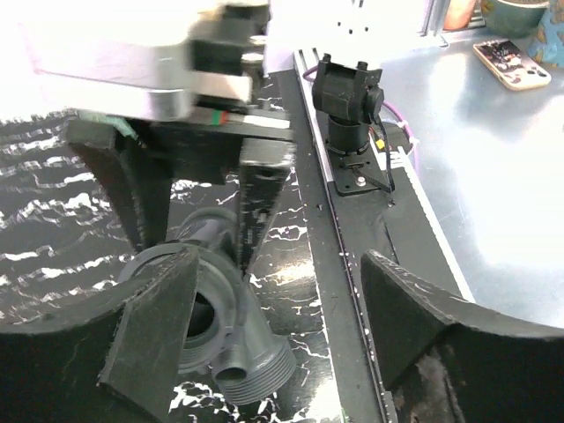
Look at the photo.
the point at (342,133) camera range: 49.4 cm
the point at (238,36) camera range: 9.8 cm
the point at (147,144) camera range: 16.9 cm
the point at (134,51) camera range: 8.5 cm
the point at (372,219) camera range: 46.3 cm
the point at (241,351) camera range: 20.3 cm
